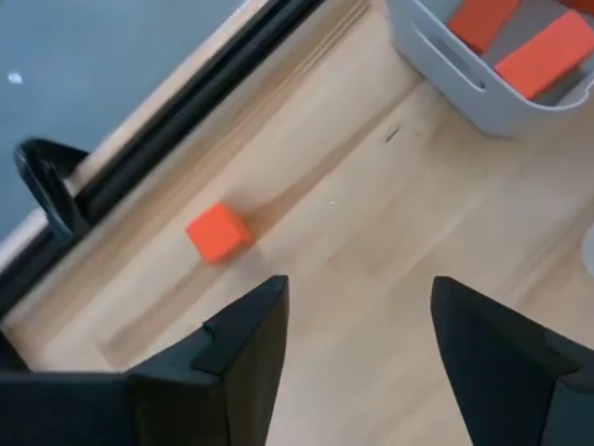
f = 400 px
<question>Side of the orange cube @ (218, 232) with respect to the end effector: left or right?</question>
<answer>Left.</answer>
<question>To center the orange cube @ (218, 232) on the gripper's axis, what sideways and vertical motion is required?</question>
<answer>Left 8.5 centimetres; down 3.9 centimetres.</answer>
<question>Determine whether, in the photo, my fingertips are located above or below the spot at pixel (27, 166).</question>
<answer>Below.</answer>
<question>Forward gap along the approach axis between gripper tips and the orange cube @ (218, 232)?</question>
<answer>About 15.2 centimetres.</answer>
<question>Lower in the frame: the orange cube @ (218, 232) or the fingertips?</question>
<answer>The fingertips.</answer>
